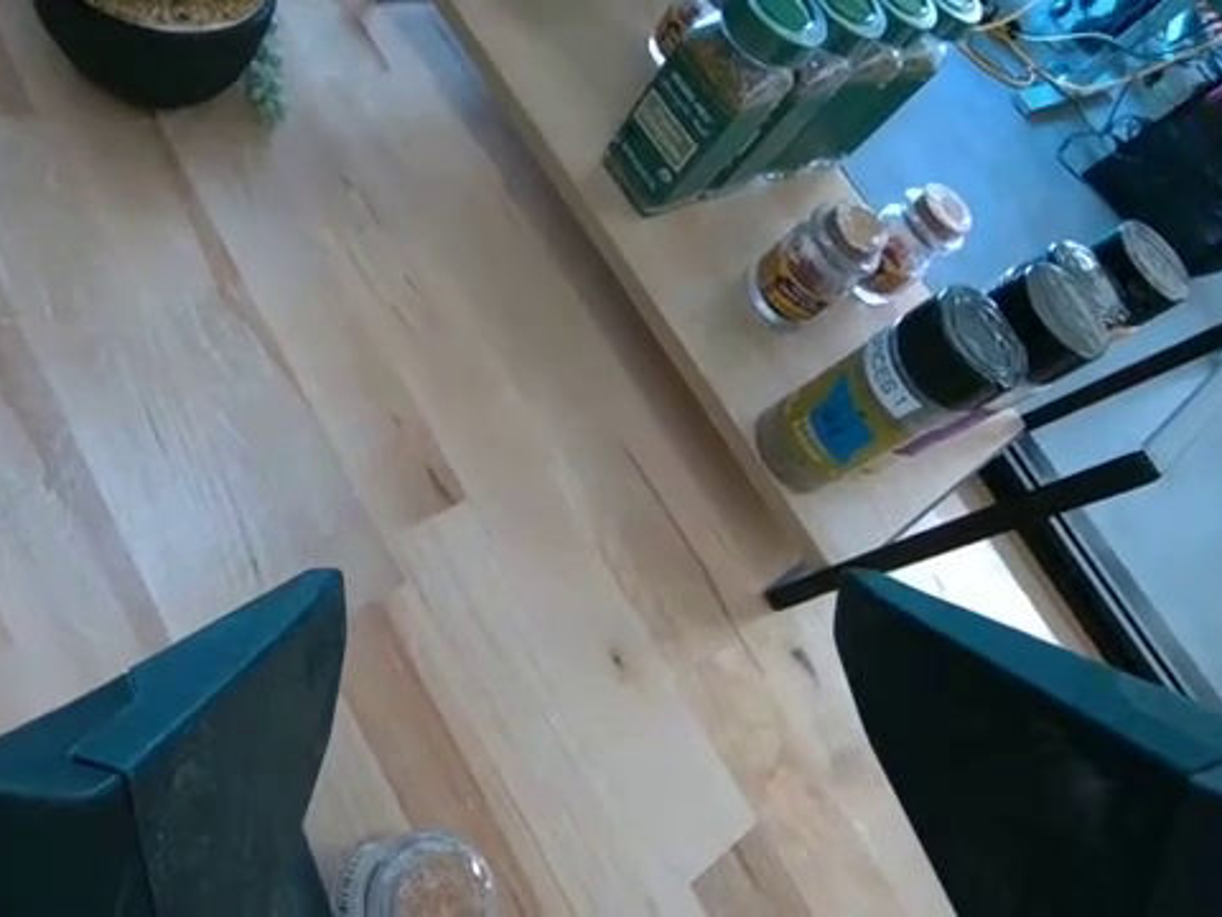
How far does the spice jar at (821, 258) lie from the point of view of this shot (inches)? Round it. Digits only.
15
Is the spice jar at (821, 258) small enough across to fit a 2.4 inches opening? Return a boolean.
True
